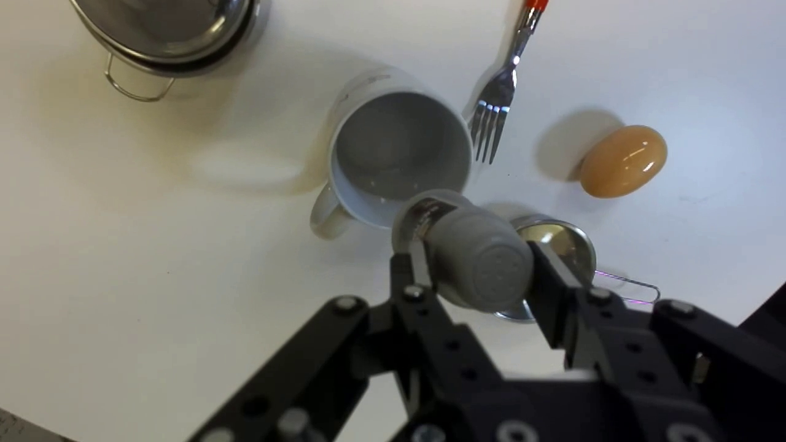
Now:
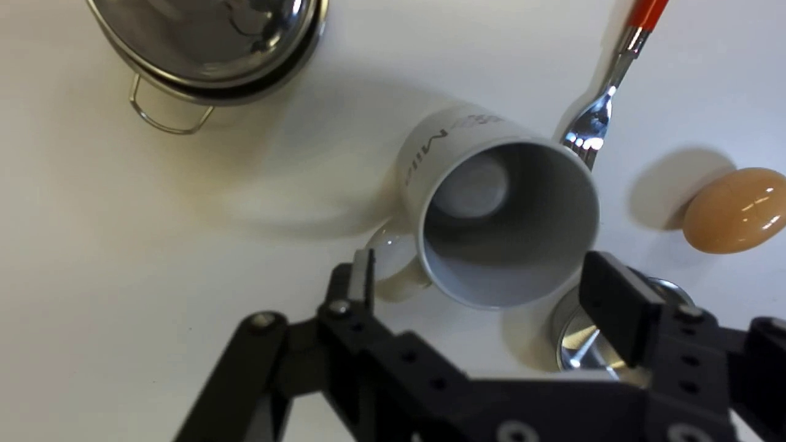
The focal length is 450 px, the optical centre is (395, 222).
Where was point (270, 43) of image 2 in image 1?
[218, 23]
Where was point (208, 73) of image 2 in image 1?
[168, 51]
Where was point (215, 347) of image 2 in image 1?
[190, 292]
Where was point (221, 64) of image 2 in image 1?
[178, 43]
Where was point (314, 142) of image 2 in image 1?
[266, 110]
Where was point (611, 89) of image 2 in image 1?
[515, 59]
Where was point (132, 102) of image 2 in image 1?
[107, 75]
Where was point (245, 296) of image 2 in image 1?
[214, 247]
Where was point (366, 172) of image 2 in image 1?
[312, 136]
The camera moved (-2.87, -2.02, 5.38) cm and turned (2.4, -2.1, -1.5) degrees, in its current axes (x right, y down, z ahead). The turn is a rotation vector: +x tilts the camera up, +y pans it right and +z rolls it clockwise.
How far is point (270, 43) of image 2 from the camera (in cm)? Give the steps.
Same point in image 1: (218, 23)
Lens distortion: small
With the camera's turn undone = (218, 23) rotated by (-2.4, 2.1, 1.5) degrees = (244, 43)
Parallax in x = 244 − 270 = -26 px
Pixels from centre = 244 − 395 = -151 px
Depth = (focal length × move right − pixels from centre × move ahead) / parallax = (450 × (-2.87) − (-151) × 5.38) / (-26) = (-1291.5 − (-812.38)) / (-26) = -479.12 / (-26) = 18.4 cm
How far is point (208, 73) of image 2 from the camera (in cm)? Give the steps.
Same point in image 1: (168, 51)
Lens distortion: small
With the camera's turn undone = (168, 51) rotated by (-2.4, 2.1, 1.5) degrees = (196, 70)
Parallax in x = 196 − 208 = -12 px
Pixels from centre = 196 − 395 = -199 px
Depth = (focal length × move right − pixels from centre × move ahead) / parallax = (450 × (-2.87) − (-199) × 5.38) / (-12) = (-1291.5 − (-1070.62)) / (-12) = -220.88 / (-12) = 18.4 cm
